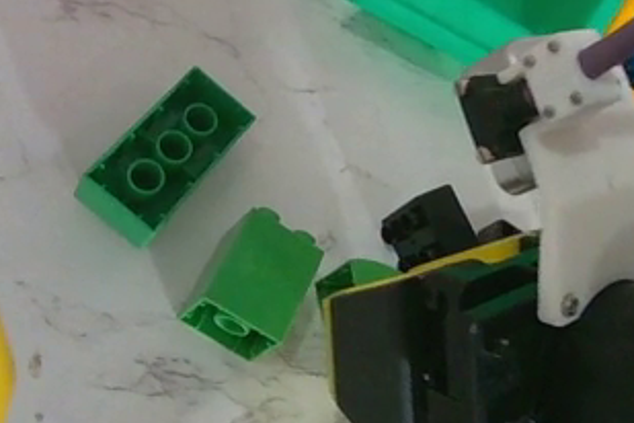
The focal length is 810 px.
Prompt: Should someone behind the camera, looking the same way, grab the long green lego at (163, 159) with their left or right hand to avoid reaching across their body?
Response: left

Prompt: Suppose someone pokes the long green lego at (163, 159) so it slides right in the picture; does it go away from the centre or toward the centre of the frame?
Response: toward the centre

